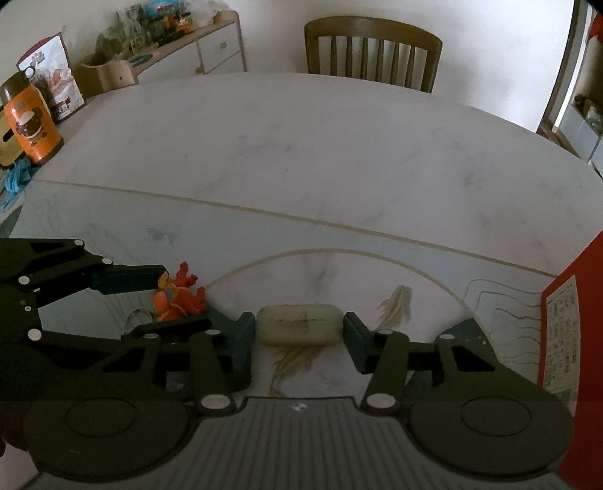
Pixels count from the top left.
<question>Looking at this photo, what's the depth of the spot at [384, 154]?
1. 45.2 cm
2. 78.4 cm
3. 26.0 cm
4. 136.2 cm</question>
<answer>3</answer>
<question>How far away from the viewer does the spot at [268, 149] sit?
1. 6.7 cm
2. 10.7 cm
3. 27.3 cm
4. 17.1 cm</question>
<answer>3</answer>
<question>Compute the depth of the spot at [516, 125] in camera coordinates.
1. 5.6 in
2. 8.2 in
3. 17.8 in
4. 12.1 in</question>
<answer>4</answer>
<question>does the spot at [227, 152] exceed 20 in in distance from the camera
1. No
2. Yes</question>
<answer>1</answer>
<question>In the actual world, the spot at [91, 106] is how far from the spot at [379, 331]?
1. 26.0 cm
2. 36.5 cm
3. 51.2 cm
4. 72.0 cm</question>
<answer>4</answer>
